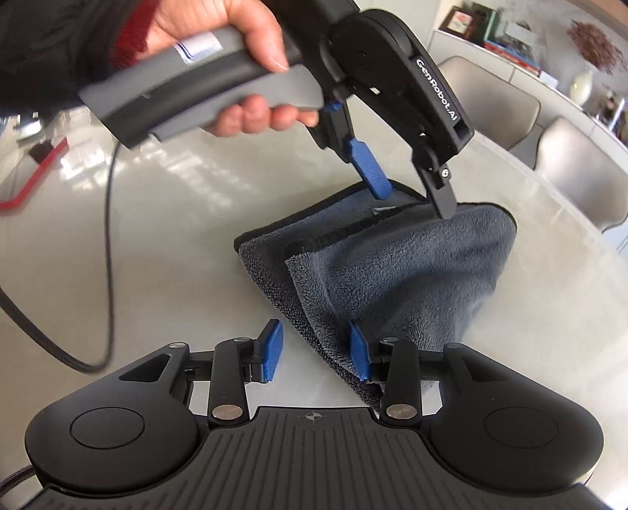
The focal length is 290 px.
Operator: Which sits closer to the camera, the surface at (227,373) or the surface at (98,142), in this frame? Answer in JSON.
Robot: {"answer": "surface at (227,373)"}
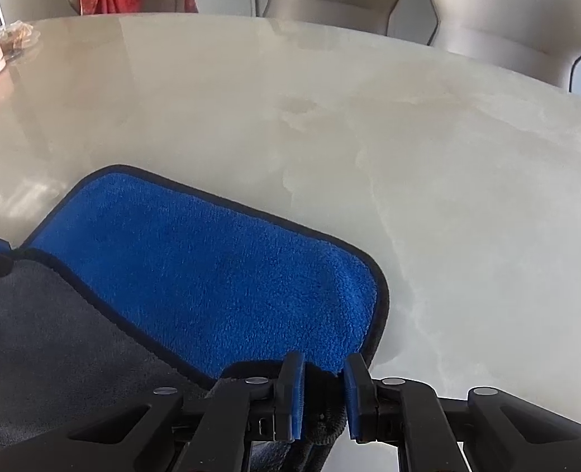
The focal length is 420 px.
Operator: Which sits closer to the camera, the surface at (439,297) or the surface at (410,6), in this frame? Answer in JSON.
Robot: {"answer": "surface at (439,297)"}
